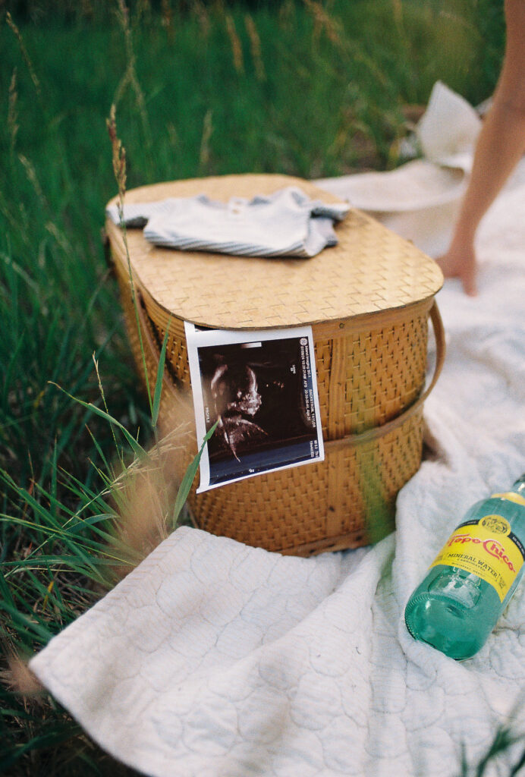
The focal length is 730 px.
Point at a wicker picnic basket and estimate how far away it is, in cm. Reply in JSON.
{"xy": [348, 355], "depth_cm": 63.7}
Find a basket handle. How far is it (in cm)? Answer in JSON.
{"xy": [416, 405], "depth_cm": 69.6}
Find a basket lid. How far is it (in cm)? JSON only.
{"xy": [281, 279], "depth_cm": 68.4}
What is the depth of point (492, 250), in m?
0.97
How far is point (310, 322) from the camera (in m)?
0.61
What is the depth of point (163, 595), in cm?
62.8
